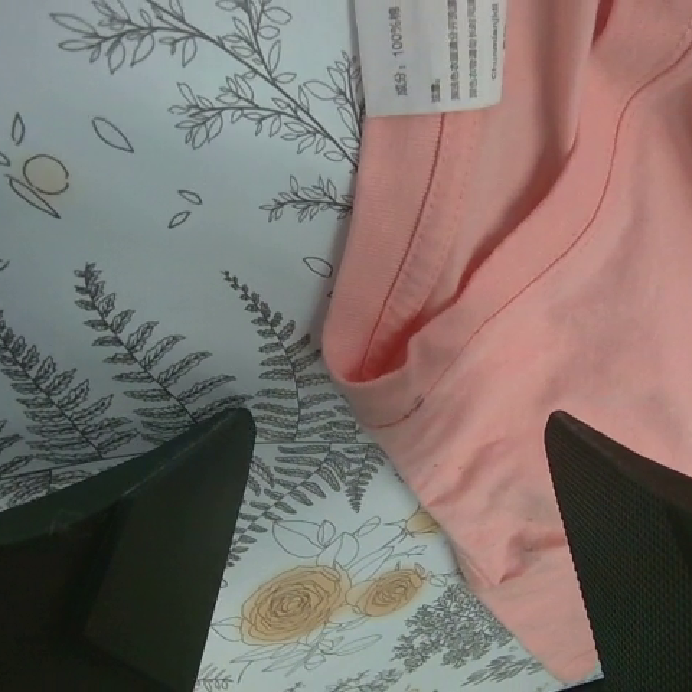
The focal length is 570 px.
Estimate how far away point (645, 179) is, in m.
0.167
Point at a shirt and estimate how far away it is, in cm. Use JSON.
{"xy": [642, 245], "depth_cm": 17.4}
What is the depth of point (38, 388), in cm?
12.3
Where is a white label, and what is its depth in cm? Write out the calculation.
Position in the image: (433, 51)
Endpoints: (359, 58), (503, 58)
Size in the image = 503 − 359 = 144 px
True size ≈ 3.2 cm
Depth = focal length × true size / size in the image = 570 × 3.2 / 144 = 12.7 cm
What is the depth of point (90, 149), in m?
0.105
